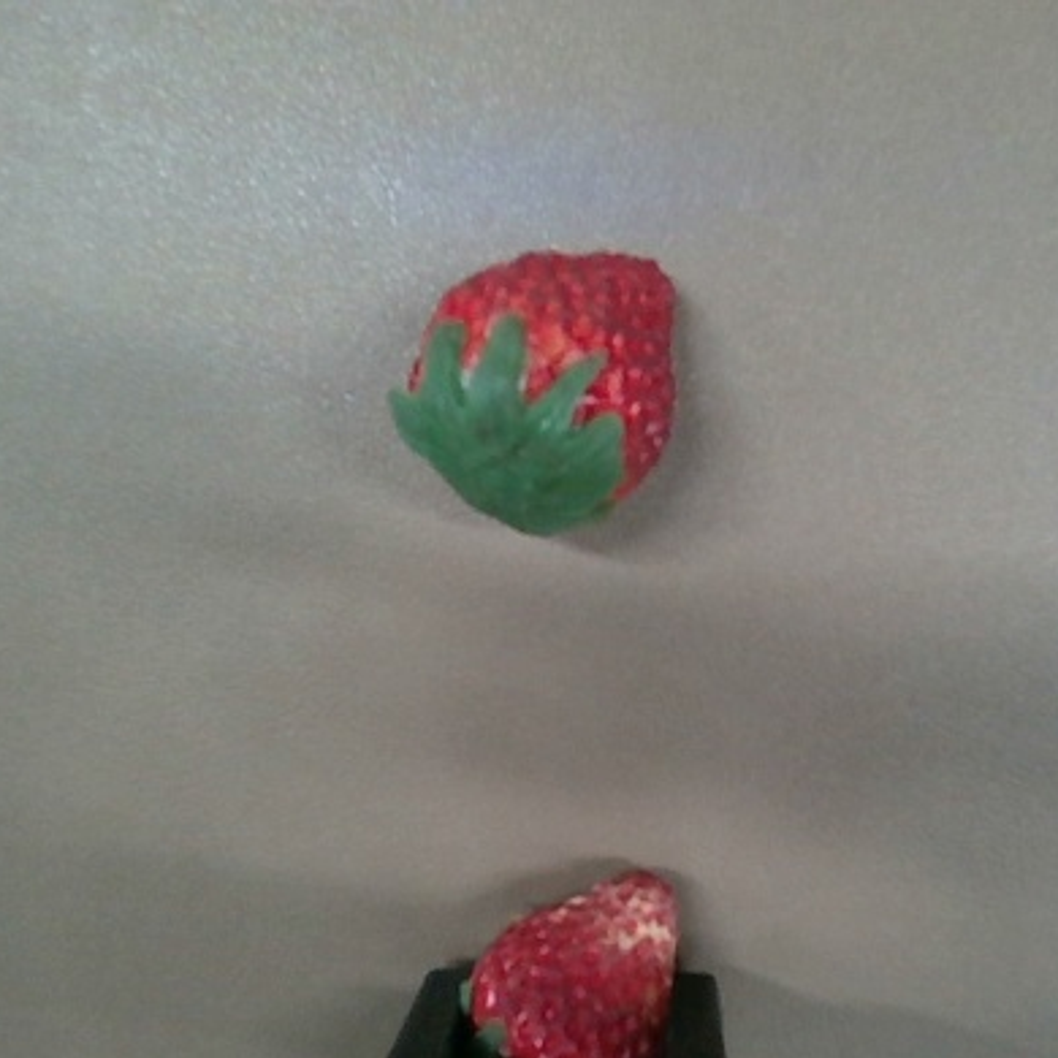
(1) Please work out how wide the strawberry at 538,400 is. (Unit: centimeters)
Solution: roughly 3.2 centimeters
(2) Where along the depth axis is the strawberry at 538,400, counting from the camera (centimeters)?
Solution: roughly 11.3 centimeters
